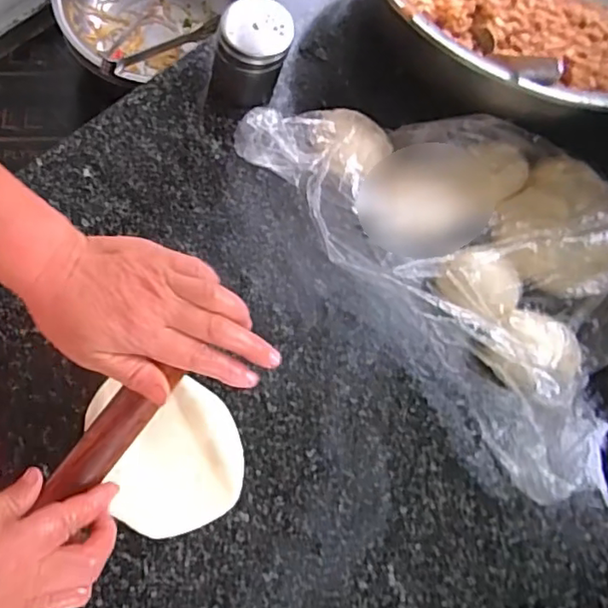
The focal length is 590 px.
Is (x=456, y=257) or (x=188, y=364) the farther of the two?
(x=456, y=257)

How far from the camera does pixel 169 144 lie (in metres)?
0.51

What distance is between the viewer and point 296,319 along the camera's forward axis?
494mm

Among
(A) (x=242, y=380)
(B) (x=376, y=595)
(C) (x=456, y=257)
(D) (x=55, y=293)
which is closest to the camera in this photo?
(D) (x=55, y=293)

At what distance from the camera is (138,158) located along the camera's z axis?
19.72 inches

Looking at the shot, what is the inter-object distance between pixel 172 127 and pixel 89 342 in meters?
0.25

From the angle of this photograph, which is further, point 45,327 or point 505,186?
point 505,186

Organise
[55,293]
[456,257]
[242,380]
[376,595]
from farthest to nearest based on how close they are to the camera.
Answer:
[456,257], [376,595], [242,380], [55,293]

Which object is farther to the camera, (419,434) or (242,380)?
(419,434)

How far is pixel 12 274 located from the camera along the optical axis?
0.33 metres

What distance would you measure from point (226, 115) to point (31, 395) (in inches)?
11.90

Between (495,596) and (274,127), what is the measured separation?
0.37m

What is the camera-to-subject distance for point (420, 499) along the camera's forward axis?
478 mm

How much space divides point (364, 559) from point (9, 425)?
274 millimetres

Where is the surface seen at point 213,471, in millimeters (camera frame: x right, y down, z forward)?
(-70, 119, 435)

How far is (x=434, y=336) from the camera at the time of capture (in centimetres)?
51.9

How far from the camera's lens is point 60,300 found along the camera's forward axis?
1.129 feet

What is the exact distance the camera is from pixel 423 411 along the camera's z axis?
49.8 centimetres

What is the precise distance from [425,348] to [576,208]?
15.9 centimetres

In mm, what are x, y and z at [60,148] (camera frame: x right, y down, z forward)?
(-219, -140, 483)

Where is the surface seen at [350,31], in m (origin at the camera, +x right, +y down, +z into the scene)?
(0.041, -0.275, 0.596)

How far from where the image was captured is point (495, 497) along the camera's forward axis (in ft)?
1.61

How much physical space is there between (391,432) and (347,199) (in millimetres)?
185
